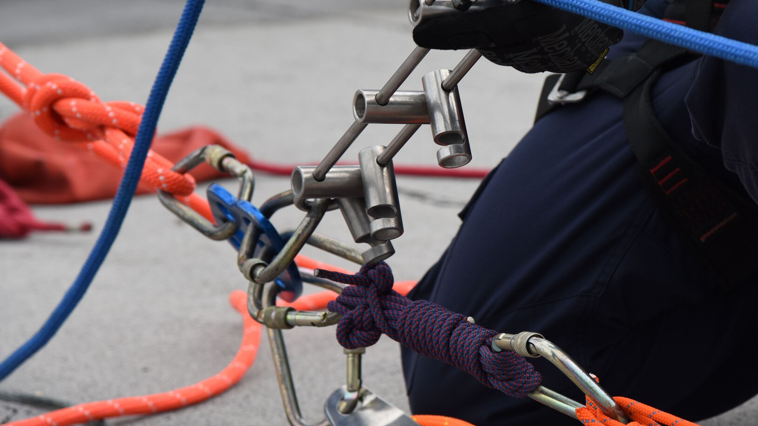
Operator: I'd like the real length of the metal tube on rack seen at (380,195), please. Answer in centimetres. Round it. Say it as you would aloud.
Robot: seven centimetres
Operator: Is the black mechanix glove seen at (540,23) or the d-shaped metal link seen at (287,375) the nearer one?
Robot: the black mechanix glove
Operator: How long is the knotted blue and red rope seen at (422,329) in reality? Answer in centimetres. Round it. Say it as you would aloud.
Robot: nineteen centimetres
